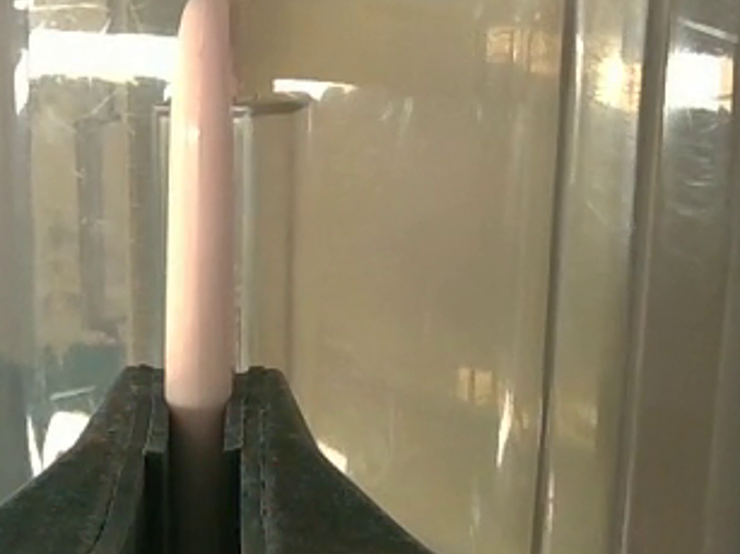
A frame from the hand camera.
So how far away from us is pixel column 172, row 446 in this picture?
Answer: 10.3 cm
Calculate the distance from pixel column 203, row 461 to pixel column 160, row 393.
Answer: 2.6 cm
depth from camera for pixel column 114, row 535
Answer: 8.0 cm
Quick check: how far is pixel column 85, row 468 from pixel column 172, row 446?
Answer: 1.1 cm
